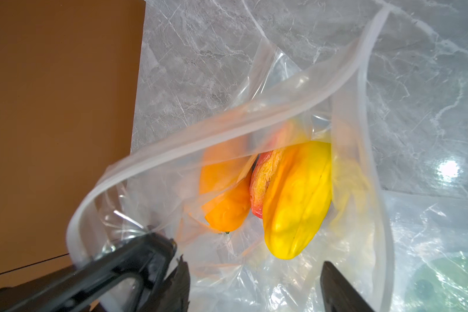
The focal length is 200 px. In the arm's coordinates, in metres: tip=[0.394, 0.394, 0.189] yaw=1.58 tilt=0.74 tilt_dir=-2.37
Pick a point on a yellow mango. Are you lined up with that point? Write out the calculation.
Yellow mango: pixel (297, 198)
Spot straight below the gripper: (315, 225)
Gap right in the picture ≈ -0.012 m
Gap up in the picture ≈ 0.023 m
Picture right, in the arm's axes = (cos(yaw), sin(yaw)) = (cos(1.58), sin(1.58)) = (-0.009, 1.000)
Picture up, in the arm's axes = (-sin(yaw), cos(yaw)) = (-1.000, -0.009)
Move = gap right × picture right + gap up × picture up = -0.012 × (-0.009, 1.000) + 0.023 × (-1.000, -0.009) = (-0.023, -0.012) m
Target = tip + move = (0.394, 0.394) + (-0.023, -0.012) = (0.371, 0.382) m
Distance to move = √((-0.023)² + (-0.012)²) = 0.026 m
Lined up (within 0.02 m)? 0.026 ≥ 0.02, so no
